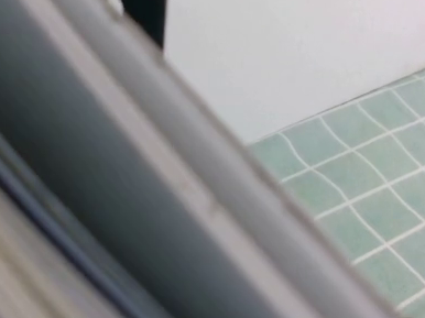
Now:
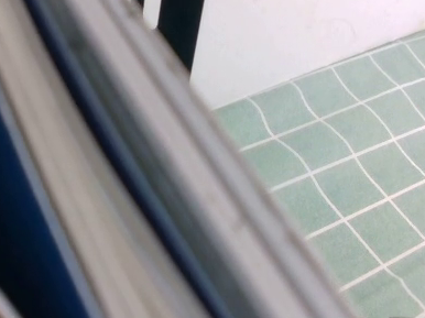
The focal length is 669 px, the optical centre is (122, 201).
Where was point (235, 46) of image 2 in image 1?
[218, 101]
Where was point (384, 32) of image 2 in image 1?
[370, 79]
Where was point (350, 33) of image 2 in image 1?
[335, 82]
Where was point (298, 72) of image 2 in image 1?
[286, 122]
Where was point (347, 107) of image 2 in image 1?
[338, 155]
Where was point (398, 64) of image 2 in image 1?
[386, 110]
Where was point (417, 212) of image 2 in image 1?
[418, 260]
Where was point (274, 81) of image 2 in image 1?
[262, 133]
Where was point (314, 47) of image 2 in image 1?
[299, 98]
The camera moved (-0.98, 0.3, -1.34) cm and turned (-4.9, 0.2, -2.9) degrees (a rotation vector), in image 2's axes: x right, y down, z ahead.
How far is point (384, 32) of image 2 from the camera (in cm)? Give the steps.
In image 1: (370, 79)
Lens distortion: small
Corrected for the turn = (370, 79) rotated by (4.9, -0.2, 2.9) degrees = (379, 32)
Parallax in x = 379 − 384 = -5 px, too small to triangulate
Depth ≈ 62.8 cm
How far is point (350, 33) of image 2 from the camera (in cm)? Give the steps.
In image 1: (335, 82)
Lens distortion: small
Corrected for the turn = (335, 82) rotated by (4.9, -0.2, 2.9) degrees = (344, 33)
Parallax in x = 344 − 350 = -6 px, too small to triangulate
Depth ≈ 59.1 cm
